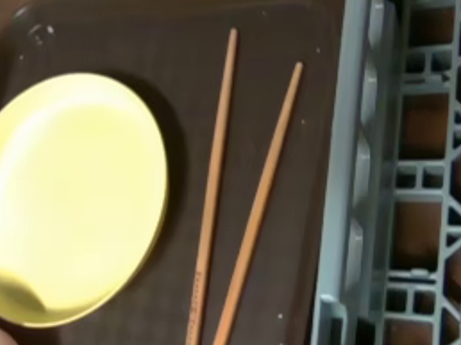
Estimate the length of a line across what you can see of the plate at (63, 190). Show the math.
Actual size ~ 18.5 cm
Edges: (2, 318), (118, 84)
Size in pixels = sqrt((118 - 2)**2 + (318 - 84)**2) = 261 px
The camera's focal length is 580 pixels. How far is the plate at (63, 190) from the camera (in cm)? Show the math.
Distance = focal length * actual size / size in pixels = 580 * 18.5 / 261 = 41.1 cm
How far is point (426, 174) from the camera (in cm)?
30.9
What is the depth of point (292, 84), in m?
0.356
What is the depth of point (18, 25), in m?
0.475
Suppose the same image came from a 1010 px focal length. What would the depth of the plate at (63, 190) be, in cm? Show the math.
Distance = focal length * actual size / size in pixels = 1010 * 18.5 / 261 = 71.6 cm
